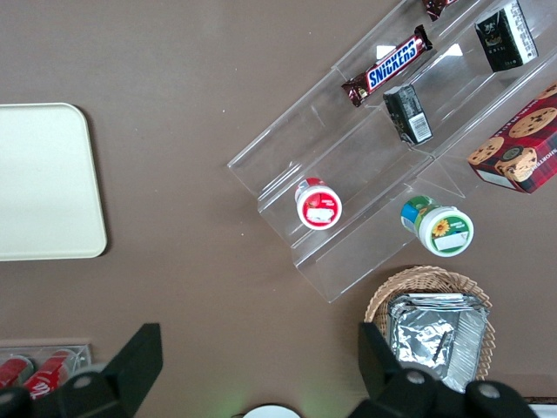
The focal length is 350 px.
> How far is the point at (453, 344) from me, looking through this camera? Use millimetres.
614 millimetres
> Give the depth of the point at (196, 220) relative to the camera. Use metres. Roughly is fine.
0.59 metres
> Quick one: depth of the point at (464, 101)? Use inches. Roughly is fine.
22 inches
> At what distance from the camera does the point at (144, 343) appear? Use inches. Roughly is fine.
5 inches
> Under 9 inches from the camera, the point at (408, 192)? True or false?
false
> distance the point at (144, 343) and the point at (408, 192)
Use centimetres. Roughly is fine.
50 centimetres
